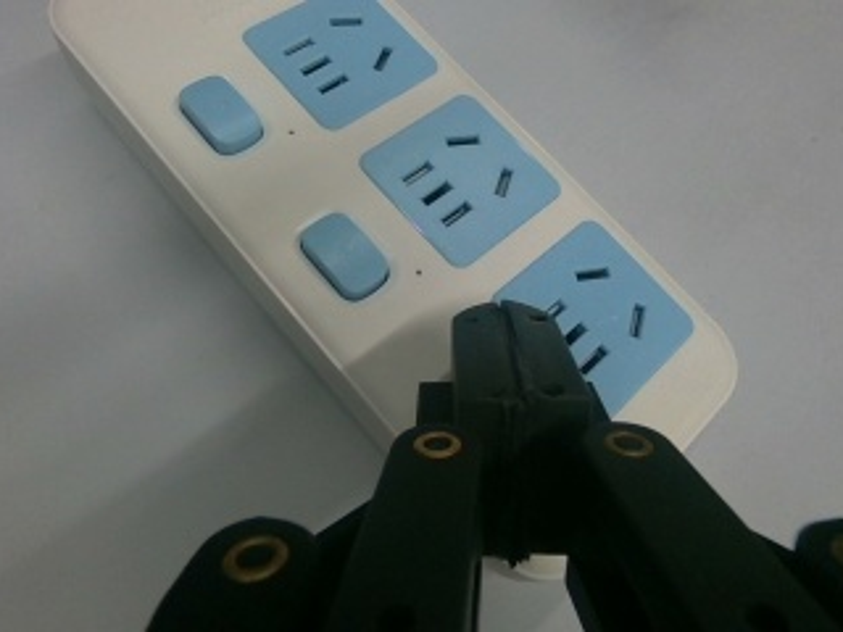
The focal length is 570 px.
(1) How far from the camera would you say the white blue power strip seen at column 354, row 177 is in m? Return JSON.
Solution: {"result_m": 0.122}
